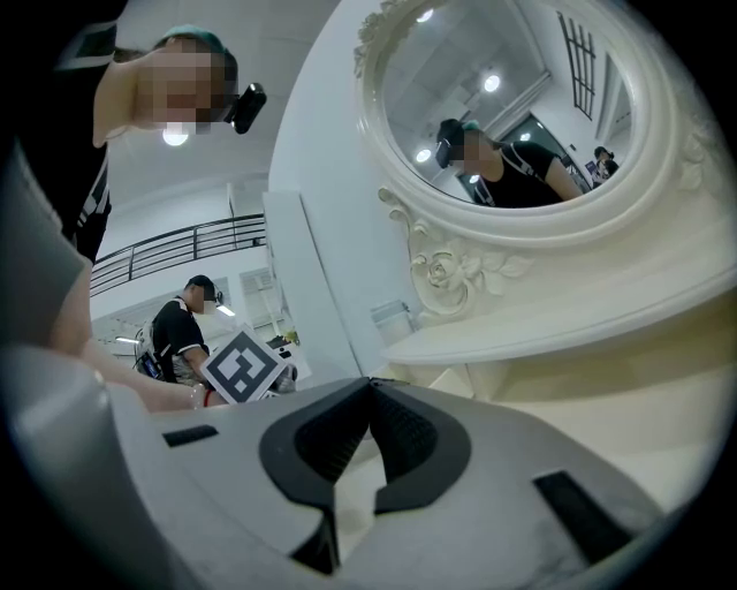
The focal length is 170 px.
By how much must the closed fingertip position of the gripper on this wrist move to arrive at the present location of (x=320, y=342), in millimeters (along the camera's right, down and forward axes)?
(-245, 219, 753)

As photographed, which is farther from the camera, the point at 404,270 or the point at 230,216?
the point at 230,216

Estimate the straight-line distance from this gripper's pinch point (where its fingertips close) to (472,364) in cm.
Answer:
14.4

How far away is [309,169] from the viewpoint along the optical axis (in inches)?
34.19

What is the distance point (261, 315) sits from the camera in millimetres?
3782

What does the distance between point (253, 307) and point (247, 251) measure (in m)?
1.55

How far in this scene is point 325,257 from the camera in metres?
0.94

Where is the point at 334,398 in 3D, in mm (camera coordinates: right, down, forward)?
(-17, 54, 78)

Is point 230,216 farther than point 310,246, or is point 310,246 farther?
point 230,216

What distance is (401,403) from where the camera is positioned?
2.90 inches

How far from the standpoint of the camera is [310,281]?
3.074 ft

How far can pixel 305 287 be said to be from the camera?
36.05 inches

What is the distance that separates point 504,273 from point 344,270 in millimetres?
632

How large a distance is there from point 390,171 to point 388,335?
1.210 feet

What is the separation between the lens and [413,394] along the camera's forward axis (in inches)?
3.24

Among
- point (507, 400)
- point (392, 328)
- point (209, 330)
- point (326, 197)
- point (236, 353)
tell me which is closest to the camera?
point (236, 353)

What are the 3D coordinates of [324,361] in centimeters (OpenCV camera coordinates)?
(-23.2, 36.3, 83.6)

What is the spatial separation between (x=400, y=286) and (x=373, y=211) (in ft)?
0.80

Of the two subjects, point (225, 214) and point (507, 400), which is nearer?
point (507, 400)

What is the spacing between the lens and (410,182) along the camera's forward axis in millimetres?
291

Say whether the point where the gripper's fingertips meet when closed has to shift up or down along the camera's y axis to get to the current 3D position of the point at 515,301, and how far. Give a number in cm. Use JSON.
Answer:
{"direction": "up", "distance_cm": 3.7}

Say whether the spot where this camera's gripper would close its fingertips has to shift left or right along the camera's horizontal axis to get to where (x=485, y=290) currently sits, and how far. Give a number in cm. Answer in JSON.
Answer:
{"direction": "right", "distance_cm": 19.2}

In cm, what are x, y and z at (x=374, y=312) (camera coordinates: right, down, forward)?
(1.3, 5.4, 41.4)

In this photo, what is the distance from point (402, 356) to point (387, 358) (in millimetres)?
44

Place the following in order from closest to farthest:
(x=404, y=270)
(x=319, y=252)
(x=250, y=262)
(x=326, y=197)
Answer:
(x=404, y=270)
(x=326, y=197)
(x=319, y=252)
(x=250, y=262)

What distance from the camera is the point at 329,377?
2.701 feet
